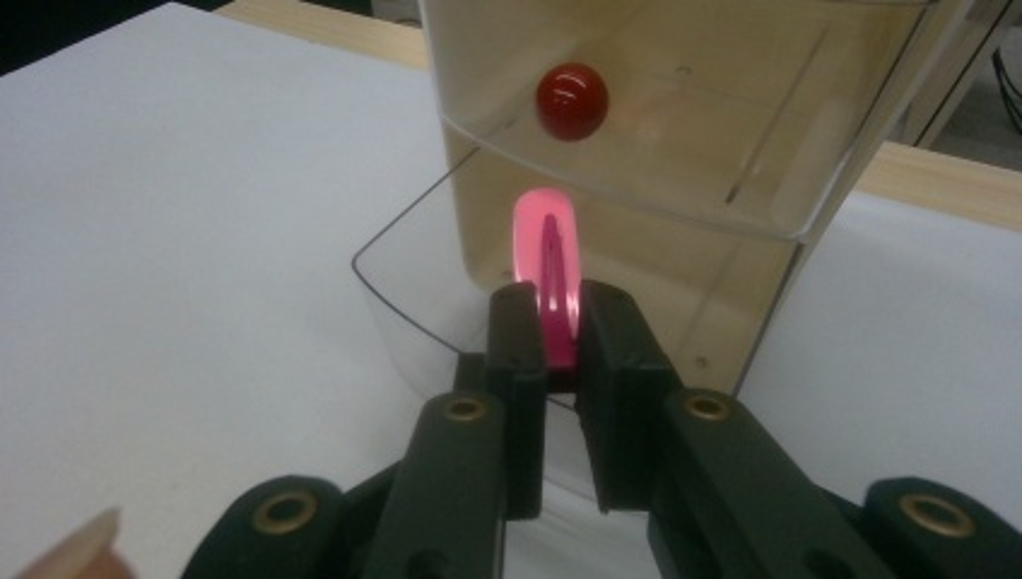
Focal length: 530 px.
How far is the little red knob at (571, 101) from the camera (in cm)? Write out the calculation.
Actual size ≈ 1.6 cm
Endpoints: (545, 128), (598, 75)
Size in pixels = √((598 − 545)² + (128 − 75)²) = 75 px
Depth = focal length × actual size / size in pixels = 530 × 1.6 / 75 = 11.3 cm
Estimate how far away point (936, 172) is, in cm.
33.8
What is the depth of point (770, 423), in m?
0.215
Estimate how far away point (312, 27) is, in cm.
49.9
